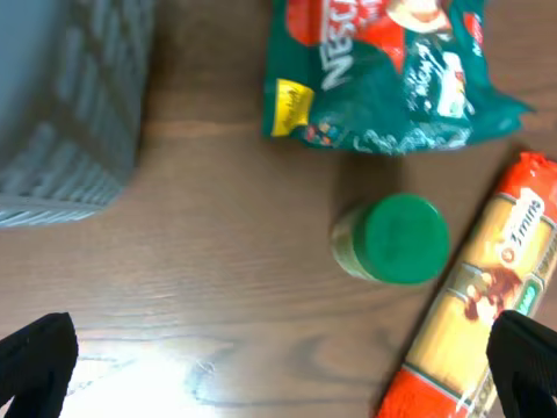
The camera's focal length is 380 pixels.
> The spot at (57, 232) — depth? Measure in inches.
12.1 inches.
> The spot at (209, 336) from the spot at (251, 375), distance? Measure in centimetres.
4.9 centimetres.
